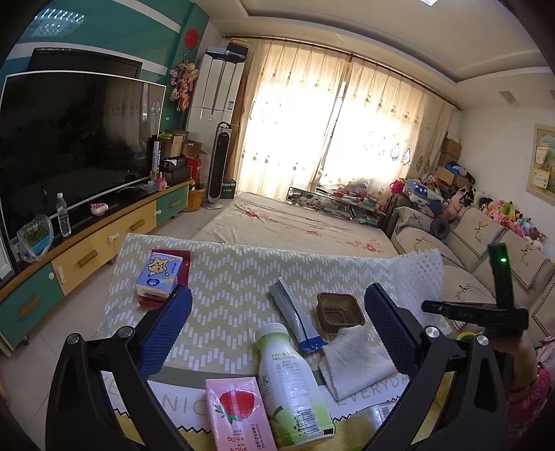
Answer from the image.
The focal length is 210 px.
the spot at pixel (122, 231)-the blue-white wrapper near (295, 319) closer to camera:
the blue-white wrapper near (295, 319)
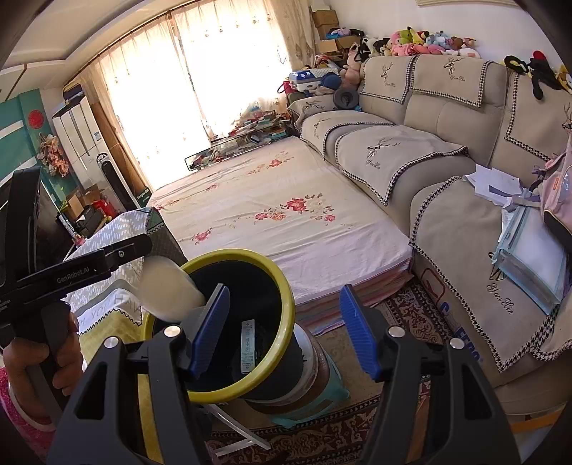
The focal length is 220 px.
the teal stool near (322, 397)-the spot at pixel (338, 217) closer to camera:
the teal stool near (322, 397)
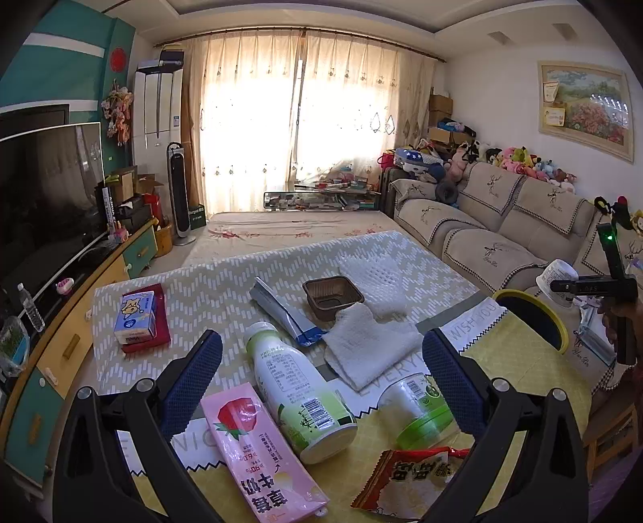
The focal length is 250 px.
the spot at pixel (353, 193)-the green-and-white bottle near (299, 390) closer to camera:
the green-and-white bottle near (299, 390)
